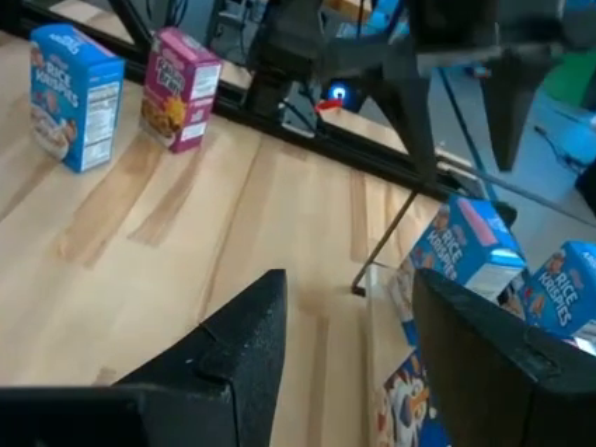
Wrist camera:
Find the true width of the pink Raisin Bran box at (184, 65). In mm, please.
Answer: ~83 millimetres.
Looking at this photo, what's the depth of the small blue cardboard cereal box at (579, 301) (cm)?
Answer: ~37.2 centimetres.
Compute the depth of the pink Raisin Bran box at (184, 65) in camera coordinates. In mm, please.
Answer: ~488 millimetres.
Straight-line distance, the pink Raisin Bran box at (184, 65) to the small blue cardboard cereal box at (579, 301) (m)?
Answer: ~0.442 metres.
